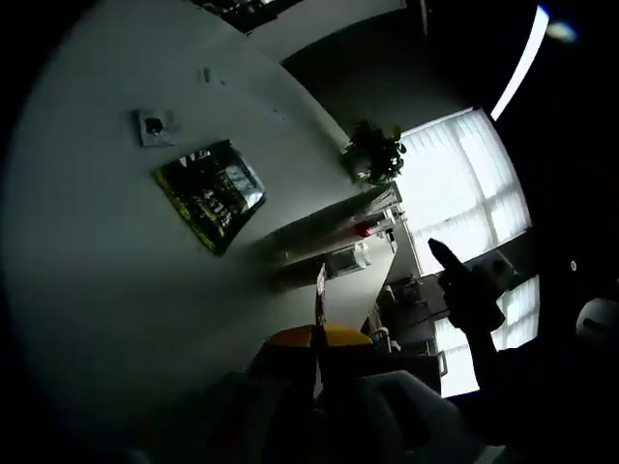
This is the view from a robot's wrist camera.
<question>camera to the spot at (x=265, y=202) distance pls
A rough figure will do.</question>
<answer>313 mm.</answer>
<question>The spot at (x=365, y=242) and the spot at (x=387, y=81): how much farther off is the second one? A rough figure will do.</question>
<answer>About 1373 mm further away.</answer>
<question>camera-to-spot at (x=431, y=170) minus camera-to-spot at (x=267, y=64)? A rough figure will do.</question>
<answer>My estimate is 1541 mm.</answer>
<question>Depth reading at the spot at (x=424, y=168)? A rough figure will do.</question>
<answer>About 2186 mm.</answer>
<question>what depth is the spot at (x=275, y=133) at
A rough figure will do.</question>
<answer>Roughly 432 mm.</answer>
<question>Please give distance of the spot at (x=265, y=202) from the spot at (x=387, y=81). A rough figure will do.</question>
<answer>They're about 2974 mm apart.</answer>
<question>Could you tell me how far apart the spot at (x=275, y=133) and the spot at (x=424, y=168) really are? A rough figure will do.</question>
<answer>Estimated: 2354 mm.</answer>
